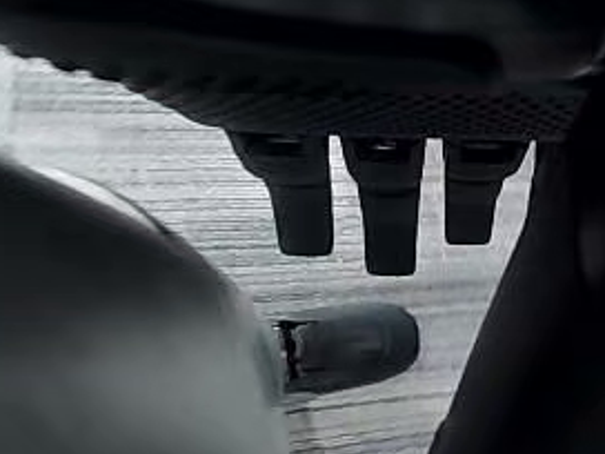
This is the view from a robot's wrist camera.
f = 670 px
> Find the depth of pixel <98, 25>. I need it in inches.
2.7 in.
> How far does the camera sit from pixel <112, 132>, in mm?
663 mm.
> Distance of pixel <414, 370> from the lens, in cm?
59.1 cm.
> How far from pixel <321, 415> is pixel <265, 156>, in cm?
50.7 cm.
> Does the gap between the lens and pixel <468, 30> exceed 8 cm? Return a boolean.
False
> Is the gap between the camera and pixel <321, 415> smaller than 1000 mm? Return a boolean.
True
